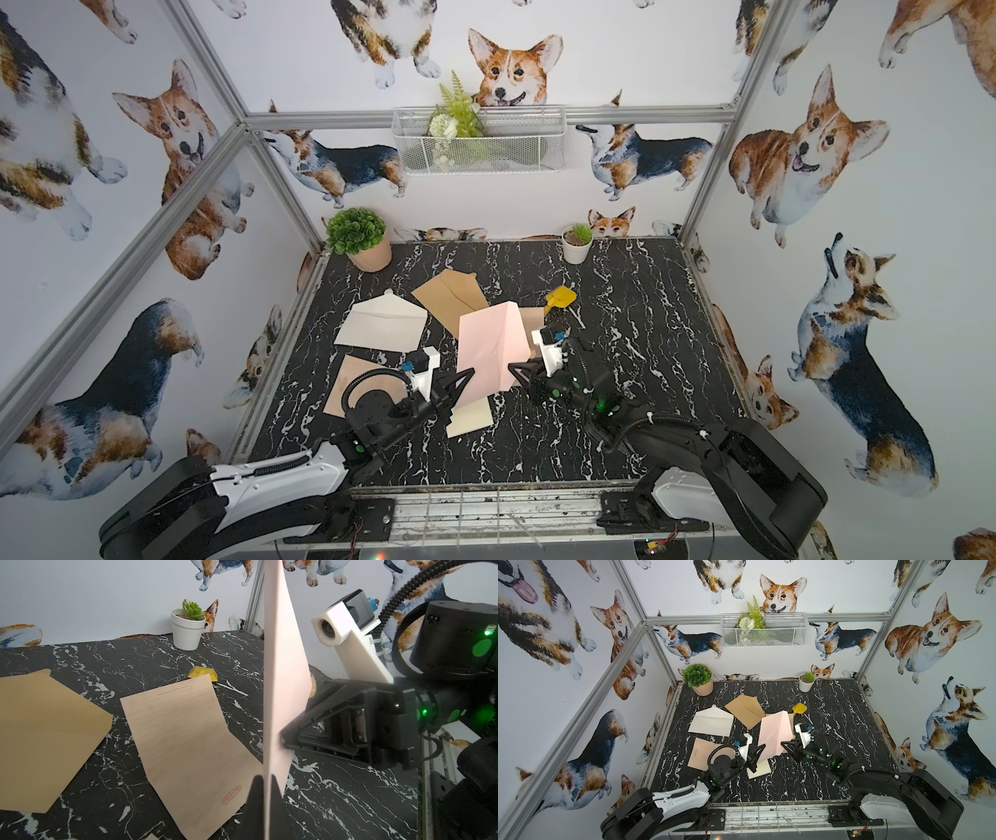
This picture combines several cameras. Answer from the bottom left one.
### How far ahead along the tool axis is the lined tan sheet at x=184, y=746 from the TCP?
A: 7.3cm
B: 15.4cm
B

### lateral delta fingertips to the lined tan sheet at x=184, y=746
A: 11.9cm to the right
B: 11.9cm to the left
B

